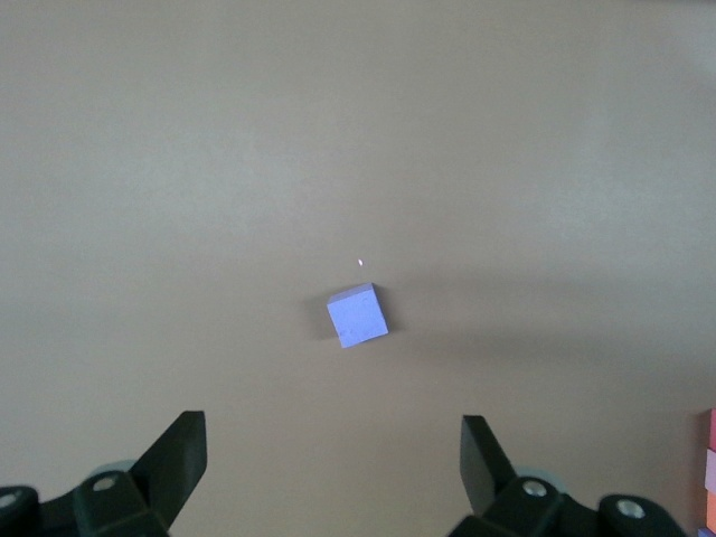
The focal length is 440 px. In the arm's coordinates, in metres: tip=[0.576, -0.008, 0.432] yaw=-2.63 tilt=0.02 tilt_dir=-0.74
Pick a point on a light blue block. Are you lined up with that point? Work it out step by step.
Light blue block: at (354, 308)
Spot straight below the gripper: (355, 301)
Gap right in the image ≈ -0.002 m
Gap up in the image ≈ -0.008 m
Image right, in the arm's axes = (cos(yaw), sin(yaw)) = (cos(-2.63), sin(-2.63)) = (-0.872, -0.490)
Image up, in the arm's axes = (-sin(yaw), cos(yaw)) = (0.490, -0.872)
Move = gap right × image right + gap up × image up = -0.002 × (-0.872, -0.490) + (-0.008) × (0.490, -0.872) = (-0.002, 0.008) m
Target = tip + move = (0.576, -0.008) + (-0.002, 0.008) = (0.574, 0.000) m
Length of the move = √((-0.002)² + 0.008²) = 0.008 m
Lined up (within 0.02 m)? 0.008 < 0.02, so yes
